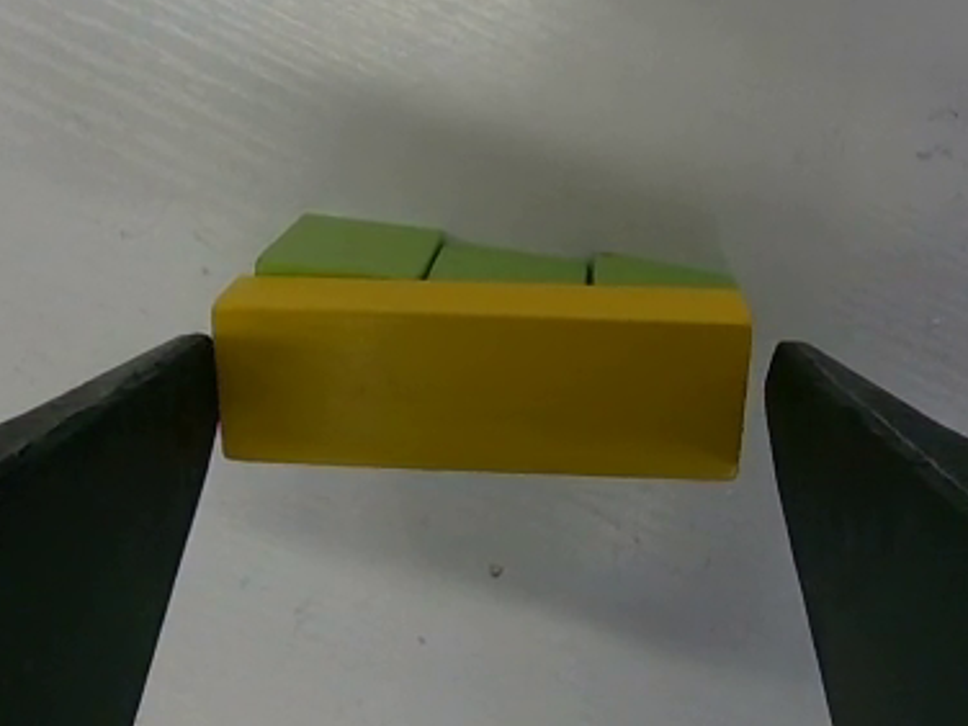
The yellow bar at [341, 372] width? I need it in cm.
3 cm
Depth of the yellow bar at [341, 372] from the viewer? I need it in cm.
Maybe 14 cm.
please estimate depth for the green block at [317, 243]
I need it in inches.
6 in.
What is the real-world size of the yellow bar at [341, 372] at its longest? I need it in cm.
That's around 7 cm.
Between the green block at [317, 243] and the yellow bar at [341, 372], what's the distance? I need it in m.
Close to 0.03 m.
